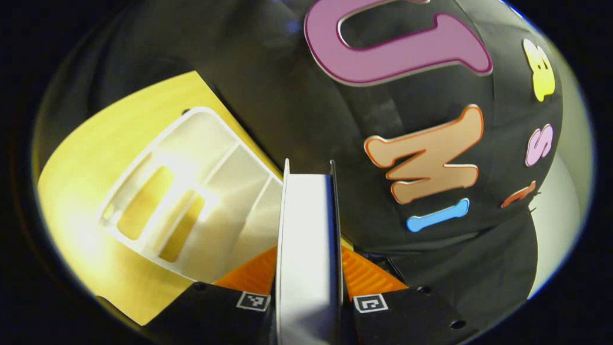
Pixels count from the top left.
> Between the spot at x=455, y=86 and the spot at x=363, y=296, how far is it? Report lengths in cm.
45.6 cm
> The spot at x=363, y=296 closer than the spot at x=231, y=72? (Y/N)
Y
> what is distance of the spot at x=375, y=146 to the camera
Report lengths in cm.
44.3 cm
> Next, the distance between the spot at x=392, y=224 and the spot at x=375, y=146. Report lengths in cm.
45.4 cm
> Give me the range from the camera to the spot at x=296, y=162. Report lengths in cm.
56.8 cm
